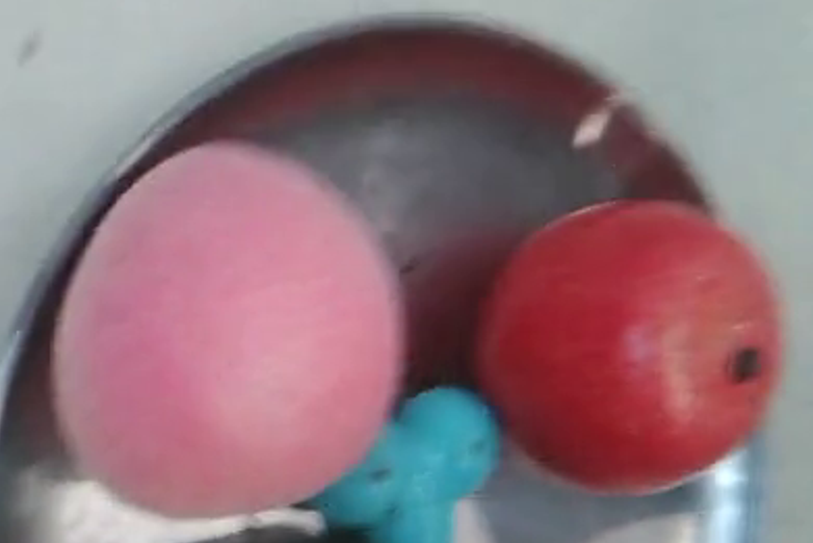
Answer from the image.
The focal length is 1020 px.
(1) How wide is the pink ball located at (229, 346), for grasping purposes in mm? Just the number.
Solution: 77
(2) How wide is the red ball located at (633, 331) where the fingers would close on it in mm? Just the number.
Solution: 77
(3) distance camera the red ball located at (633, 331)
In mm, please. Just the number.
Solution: 260
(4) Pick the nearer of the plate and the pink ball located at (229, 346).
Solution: pink ball
